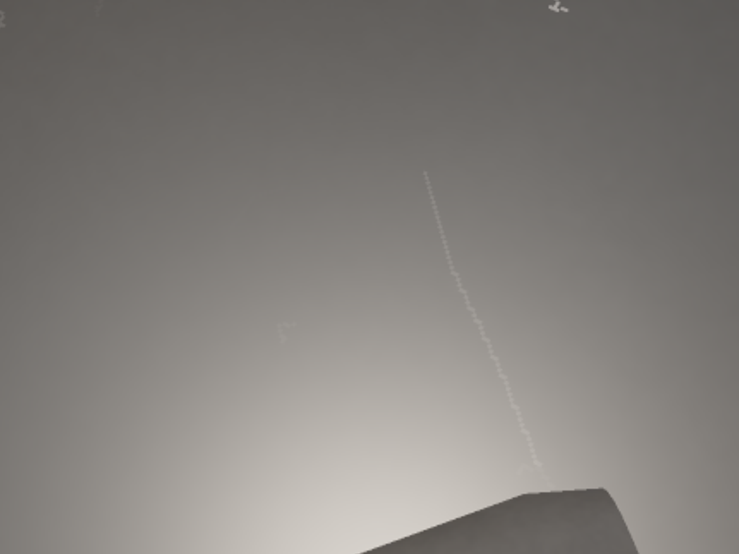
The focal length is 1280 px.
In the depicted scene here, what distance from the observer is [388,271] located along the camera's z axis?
11.9 centimetres

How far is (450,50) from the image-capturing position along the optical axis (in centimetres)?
12.9

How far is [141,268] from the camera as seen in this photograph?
0.122 metres

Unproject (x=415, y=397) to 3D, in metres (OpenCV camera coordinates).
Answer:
(0.004, 0.011, 0.114)

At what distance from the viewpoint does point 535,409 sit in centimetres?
11.2

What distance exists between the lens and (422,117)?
0.126 m

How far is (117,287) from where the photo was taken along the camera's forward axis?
0.122 meters

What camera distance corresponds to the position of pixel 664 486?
0.353ft

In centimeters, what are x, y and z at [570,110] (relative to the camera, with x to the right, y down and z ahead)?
(1.9, -1.6, 12.4)

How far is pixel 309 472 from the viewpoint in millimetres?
112

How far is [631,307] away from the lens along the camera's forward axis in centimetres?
11.5
